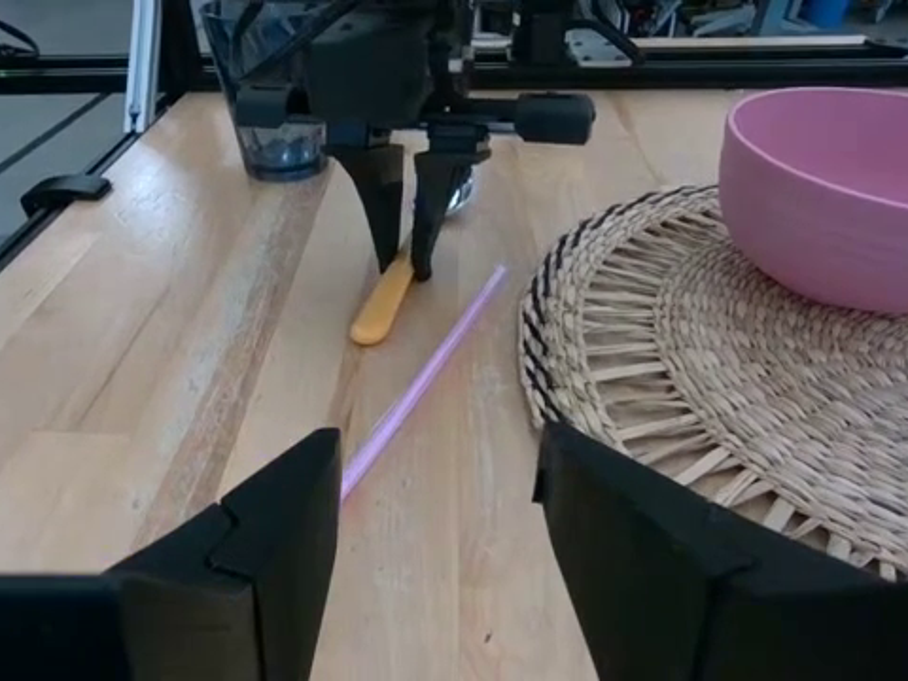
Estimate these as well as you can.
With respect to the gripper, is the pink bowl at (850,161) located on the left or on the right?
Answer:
Right
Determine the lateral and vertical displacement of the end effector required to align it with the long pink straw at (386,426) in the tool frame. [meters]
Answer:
Left 0.006 m, down 0.069 m
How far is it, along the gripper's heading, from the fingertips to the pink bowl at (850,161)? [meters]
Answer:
~0.263 m
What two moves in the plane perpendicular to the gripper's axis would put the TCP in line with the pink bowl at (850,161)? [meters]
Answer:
Right 0.258 m, up 0.032 m
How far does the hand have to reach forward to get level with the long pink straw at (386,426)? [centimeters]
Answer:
~13.8 cm
